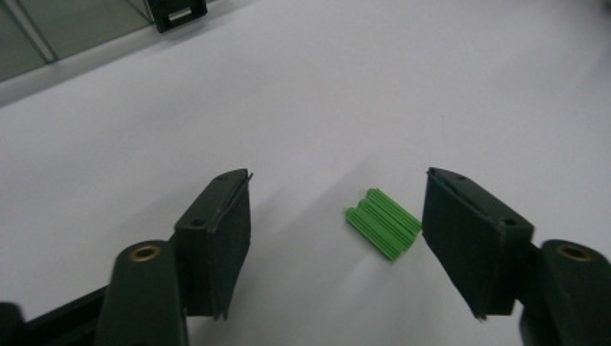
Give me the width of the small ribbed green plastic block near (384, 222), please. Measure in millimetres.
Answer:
In reality, the small ribbed green plastic block near (384, 222) is 26 mm wide.
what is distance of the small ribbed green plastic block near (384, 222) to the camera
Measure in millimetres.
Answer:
The distance from the camera to the small ribbed green plastic block near (384, 222) comes out to 125 mm.
